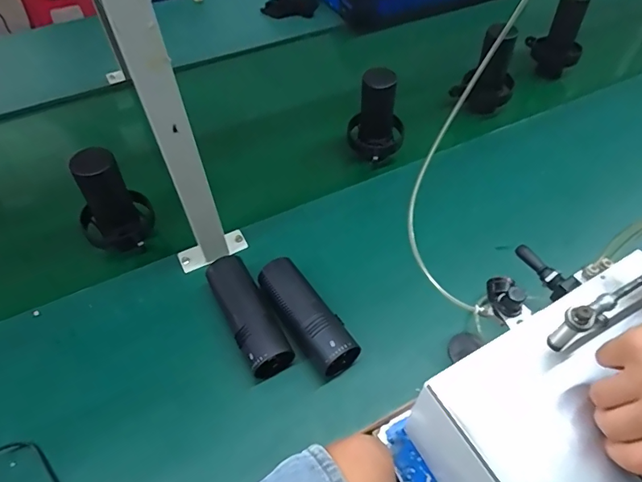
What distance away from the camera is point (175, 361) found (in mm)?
578

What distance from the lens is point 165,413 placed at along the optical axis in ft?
1.800

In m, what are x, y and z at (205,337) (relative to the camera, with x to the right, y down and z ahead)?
(-0.153, 0.127, 0.589)

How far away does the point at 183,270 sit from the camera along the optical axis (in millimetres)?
647

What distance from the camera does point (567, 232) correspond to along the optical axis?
0.706 meters

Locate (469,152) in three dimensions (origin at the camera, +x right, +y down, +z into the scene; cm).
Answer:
(26.9, -16.1, 78.9)

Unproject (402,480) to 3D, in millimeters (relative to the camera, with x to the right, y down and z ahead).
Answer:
(91, 267, 494)

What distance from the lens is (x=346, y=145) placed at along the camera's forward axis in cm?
81.8

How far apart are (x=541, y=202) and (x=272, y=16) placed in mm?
862

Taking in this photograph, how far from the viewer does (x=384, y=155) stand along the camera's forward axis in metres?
0.783

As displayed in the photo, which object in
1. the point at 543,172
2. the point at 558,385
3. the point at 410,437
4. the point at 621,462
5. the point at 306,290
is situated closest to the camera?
the point at 621,462

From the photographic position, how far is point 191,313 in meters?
0.602

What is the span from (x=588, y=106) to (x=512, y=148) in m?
0.278

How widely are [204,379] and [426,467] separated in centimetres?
28.6

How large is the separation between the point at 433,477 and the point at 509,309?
20.7 cm

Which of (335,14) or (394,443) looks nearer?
(394,443)

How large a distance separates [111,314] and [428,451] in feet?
1.461

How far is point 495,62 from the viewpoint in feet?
2.621

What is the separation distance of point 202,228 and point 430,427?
48.8 cm

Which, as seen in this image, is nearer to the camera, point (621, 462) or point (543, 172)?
point (621, 462)

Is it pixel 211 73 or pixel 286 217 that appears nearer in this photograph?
pixel 286 217

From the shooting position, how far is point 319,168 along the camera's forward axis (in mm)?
821

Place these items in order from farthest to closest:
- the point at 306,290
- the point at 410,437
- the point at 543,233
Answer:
the point at 543,233
the point at 306,290
the point at 410,437
